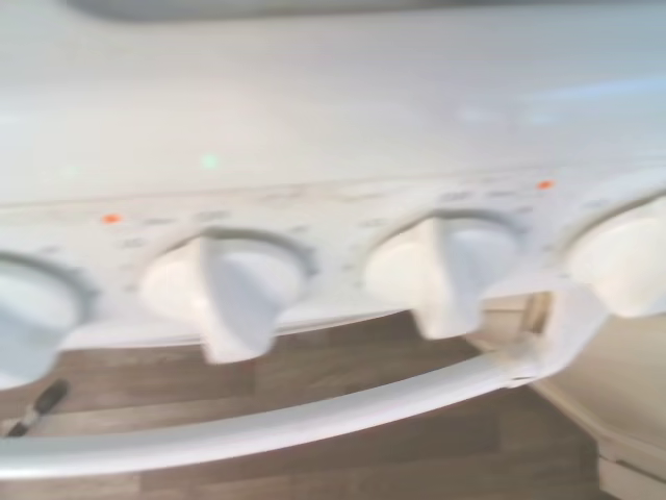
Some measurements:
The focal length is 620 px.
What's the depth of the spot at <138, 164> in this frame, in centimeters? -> 15.7
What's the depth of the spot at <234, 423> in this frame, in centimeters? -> 28.9
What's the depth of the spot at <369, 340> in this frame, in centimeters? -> 111.4
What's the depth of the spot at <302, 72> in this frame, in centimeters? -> 15.1
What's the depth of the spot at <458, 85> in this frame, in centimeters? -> 15.7
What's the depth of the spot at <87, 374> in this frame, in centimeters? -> 103.8
